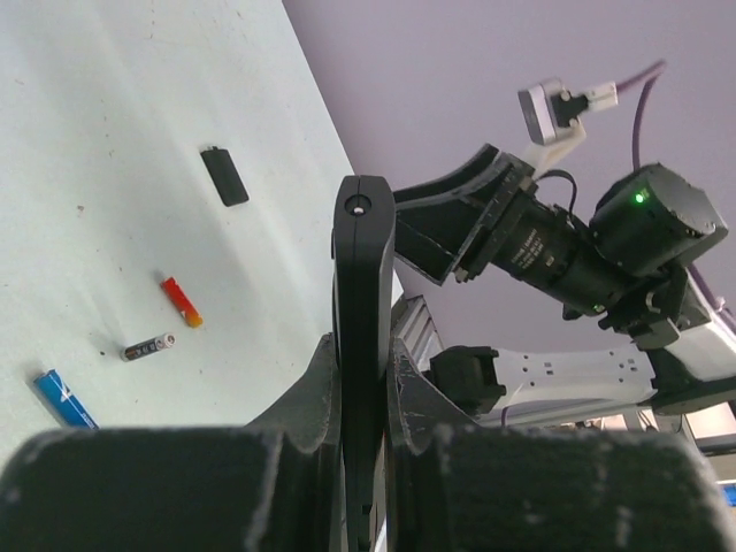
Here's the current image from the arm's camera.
more remote of pixel (695, 395) and pixel (569, 33): pixel (569, 33)
nearer of pixel (85, 248) and pixel (610, 178): pixel (85, 248)
pixel (87, 247) camera distance: 0.292 meters
